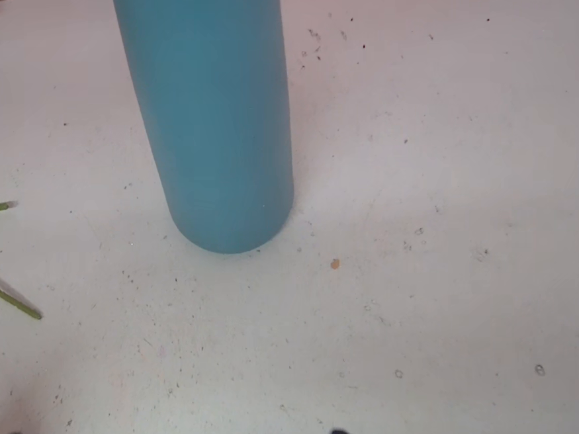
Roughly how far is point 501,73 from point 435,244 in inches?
6.44

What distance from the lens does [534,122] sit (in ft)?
1.327

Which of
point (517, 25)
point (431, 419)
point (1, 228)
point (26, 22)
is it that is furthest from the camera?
point (26, 22)

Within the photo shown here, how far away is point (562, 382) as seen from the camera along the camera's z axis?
317 millimetres

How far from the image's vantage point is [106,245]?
35.4 cm

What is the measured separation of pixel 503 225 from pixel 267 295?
0.564 ft

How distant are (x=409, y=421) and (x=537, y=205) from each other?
0.172 meters

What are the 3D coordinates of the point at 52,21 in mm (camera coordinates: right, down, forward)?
(-290, -226, 488)

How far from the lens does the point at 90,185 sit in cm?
38.2

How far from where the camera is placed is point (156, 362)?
0.313 meters

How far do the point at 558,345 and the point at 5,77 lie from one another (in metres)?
0.547

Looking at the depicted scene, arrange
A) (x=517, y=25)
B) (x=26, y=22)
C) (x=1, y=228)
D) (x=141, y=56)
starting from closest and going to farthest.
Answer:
(x=141, y=56)
(x=1, y=228)
(x=517, y=25)
(x=26, y=22)

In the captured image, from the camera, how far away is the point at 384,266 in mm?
349

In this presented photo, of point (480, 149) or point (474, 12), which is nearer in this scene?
point (480, 149)

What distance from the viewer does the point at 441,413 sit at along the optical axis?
0.307 metres

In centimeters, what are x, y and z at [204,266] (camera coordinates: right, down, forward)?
(-7.0, 3.6, 34.8)

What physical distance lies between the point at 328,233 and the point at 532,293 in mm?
130

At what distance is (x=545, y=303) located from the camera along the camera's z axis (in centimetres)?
33.9

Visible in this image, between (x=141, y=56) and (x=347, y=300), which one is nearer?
(x=141, y=56)

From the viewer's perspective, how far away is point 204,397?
0.304 metres

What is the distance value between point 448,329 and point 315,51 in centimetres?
25.9

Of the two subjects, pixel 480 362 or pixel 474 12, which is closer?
pixel 480 362

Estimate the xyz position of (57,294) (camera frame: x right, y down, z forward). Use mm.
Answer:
(-192, 61, 334)
